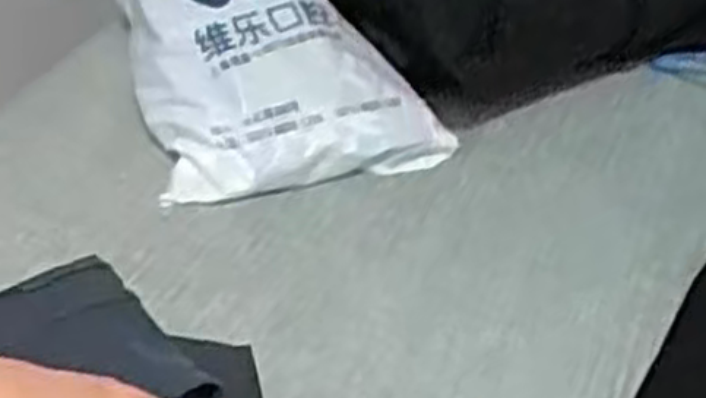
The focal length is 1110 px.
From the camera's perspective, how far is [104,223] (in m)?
0.76

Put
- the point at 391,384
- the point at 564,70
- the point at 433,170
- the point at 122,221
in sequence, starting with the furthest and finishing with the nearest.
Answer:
the point at 564,70 → the point at 433,170 → the point at 122,221 → the point at 391,384

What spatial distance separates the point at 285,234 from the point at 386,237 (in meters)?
0.07

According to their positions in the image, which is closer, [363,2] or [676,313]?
[676,313]

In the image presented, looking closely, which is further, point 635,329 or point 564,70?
point 564,70

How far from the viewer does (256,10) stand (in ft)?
2.83

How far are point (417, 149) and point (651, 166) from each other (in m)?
0.18

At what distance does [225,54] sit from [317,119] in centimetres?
8.9

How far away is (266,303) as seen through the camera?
2.406 feet

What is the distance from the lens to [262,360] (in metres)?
0.69

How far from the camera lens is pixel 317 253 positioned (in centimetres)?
77.5

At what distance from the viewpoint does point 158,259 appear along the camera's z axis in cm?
75.1

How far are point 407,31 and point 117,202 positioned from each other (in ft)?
0.92

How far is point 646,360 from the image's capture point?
0.70m

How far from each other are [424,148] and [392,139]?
0.03 metres

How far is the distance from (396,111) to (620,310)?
23.5cm

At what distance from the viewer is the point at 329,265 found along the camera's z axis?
30.06 inches

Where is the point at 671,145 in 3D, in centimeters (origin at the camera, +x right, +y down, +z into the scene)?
(24.9, -4.2, 90.2)

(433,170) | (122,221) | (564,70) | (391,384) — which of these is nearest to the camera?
(391,384)

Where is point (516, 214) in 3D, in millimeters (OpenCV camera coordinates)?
(116, 11, 809)

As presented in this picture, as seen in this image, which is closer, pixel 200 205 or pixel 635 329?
pixel 635 329

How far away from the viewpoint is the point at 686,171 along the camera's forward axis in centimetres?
87.0

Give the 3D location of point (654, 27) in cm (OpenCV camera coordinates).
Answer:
(26.0, -14.9, 99.5)
